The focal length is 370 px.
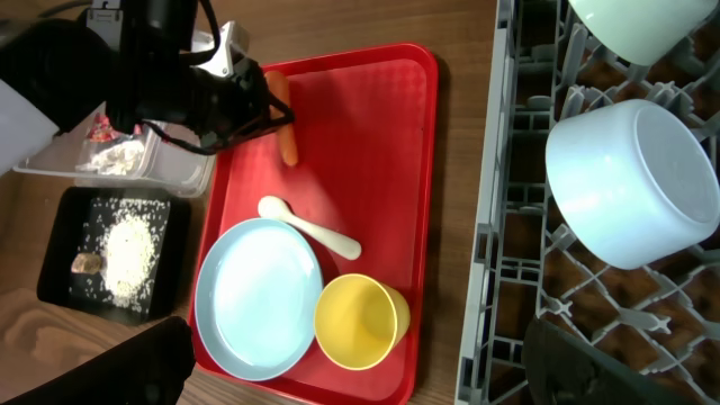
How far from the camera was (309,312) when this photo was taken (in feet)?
1.350

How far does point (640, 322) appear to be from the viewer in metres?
0.251

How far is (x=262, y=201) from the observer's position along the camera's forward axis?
464mm

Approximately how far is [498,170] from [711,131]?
0.174 metres

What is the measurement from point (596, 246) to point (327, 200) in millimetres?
279

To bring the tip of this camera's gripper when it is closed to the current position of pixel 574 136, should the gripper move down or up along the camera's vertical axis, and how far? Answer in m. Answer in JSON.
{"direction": "up", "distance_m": 0.078}

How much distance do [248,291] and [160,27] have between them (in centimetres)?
30.1

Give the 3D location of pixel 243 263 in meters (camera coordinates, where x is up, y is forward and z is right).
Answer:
(-0.079, 0.465, -0.143)

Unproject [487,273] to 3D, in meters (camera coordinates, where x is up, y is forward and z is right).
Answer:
(-0.053, 0.268, 0.097)

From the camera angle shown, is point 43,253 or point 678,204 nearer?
point 678,204

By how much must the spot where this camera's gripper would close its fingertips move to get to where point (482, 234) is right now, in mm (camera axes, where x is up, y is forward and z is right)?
(11, 173, 93)

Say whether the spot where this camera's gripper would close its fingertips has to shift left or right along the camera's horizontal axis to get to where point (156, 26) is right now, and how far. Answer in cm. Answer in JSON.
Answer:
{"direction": "left", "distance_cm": 15.8}

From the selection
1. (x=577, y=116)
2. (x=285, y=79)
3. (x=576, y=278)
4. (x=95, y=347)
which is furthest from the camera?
(x=95, y=347)

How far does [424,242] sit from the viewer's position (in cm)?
36.3

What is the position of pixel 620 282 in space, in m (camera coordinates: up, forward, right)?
(-0.068, 0.304, 0.223)

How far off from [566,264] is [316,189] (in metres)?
0.275

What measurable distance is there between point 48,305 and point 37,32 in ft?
1.940

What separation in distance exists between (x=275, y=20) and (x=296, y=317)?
42.6 cm

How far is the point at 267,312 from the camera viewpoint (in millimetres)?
436

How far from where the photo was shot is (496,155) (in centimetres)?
27.5

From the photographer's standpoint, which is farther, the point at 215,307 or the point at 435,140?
the point at 215,307

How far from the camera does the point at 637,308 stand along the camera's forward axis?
28.8 centimetres

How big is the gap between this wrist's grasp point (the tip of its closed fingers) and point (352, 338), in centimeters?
27.5

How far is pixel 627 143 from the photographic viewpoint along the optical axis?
0.215 metres

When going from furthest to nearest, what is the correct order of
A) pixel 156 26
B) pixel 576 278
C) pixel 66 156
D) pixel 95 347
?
1. pixel 66 156
2. pixel 95 347
3. pixel 576 278
4. pixel 156 26

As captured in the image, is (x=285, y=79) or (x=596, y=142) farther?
(x=285, y=79)

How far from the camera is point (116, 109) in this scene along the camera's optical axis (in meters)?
0.271
